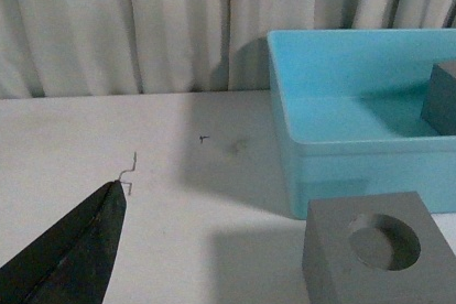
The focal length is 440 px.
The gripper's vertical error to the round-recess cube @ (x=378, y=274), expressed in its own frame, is 0.175 m down.
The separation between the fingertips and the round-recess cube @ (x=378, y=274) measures 0.219 m.
